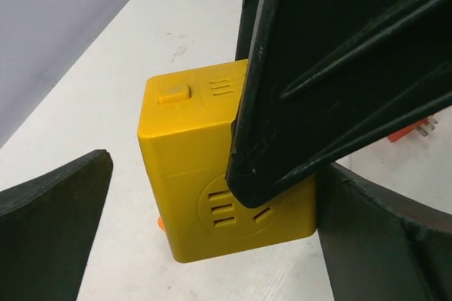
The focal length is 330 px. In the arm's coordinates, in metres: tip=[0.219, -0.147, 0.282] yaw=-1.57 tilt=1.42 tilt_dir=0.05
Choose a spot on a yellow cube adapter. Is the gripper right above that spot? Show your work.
Yellow cube adapter: pixel (212, 228)
Where the gripper would land: (207, 158)
Gap right in the image ≈ 0.008 m
Gap up in the image ≈ -0.034 m
Image right, in the arm's axes = (cos(yaw), sin(yaw)) = (cos(-1.57), sin(-1.57)) = (0.001, -1.000)
Image up, in the arm's axes = (-sin(yaw), cos(yaw)) = (1.000, 0.001)
Move = gap right * image right + gap up * image up = 0.008 * (0.001, -1.000) + (-0.034) * (1.000, 0.001) = (-0.034, -0.008) m
New position = tip + move = (0.219, -0.147) + (-0.034, -0.008) = (0.185, -0.155) m
Distance to move = sqrt((-0.034)^2 + (-0.008)^2) = 0.035 m
Lined up (within 0.02 m)? 0.035 >= 0.02, so no
